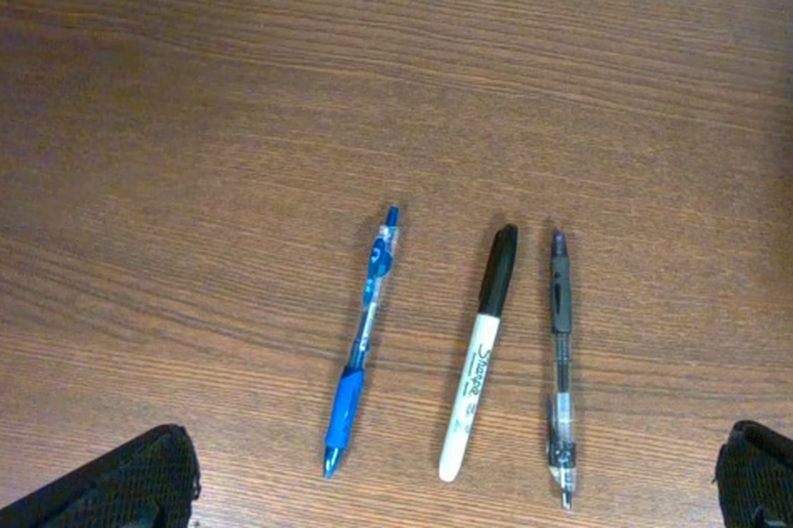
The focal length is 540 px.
Is the blue pen seen at [352, 382] more than 16 in distant from the gripper fingertips along a straight line? (yes/no) no
Is the gripper located left or right of the Sharpie marker seen at [503, 250] in the camera view? left
in the picture, is the Sharpie marker seen at [503, 250] down or up relative to the blue pen seen at [352, 382]? up
